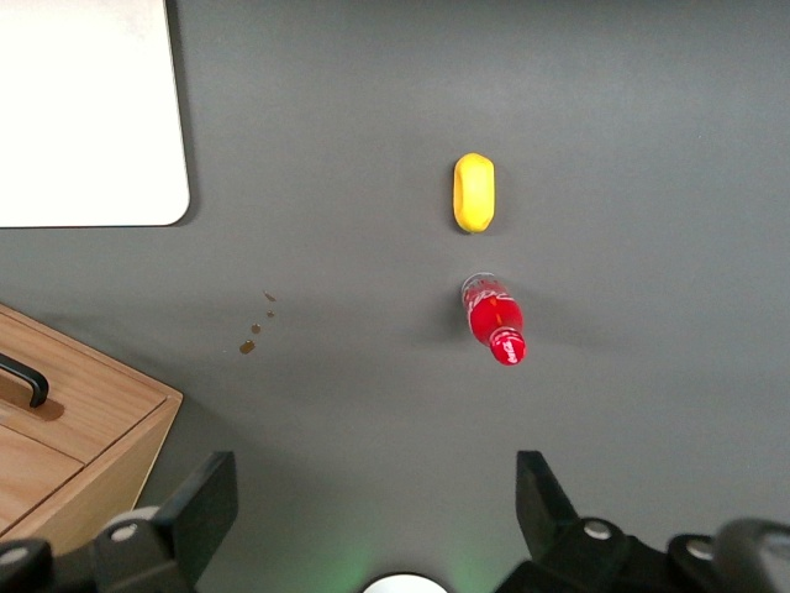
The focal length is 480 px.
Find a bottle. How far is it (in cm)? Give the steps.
Location: (495, 318)
Opposite edges: (471, 331), (518, 308)
Apparent span = √((518 - 471)² + (331 - 308)²) = 52 px
True span ≈ 4.9 cm
Distance from the camera = focal length · true span / apparent span = 480 · 4.9 / 52 = 45.2 cm
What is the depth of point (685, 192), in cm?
52.6
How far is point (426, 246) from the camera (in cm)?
55.1
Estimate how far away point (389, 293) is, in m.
0.567
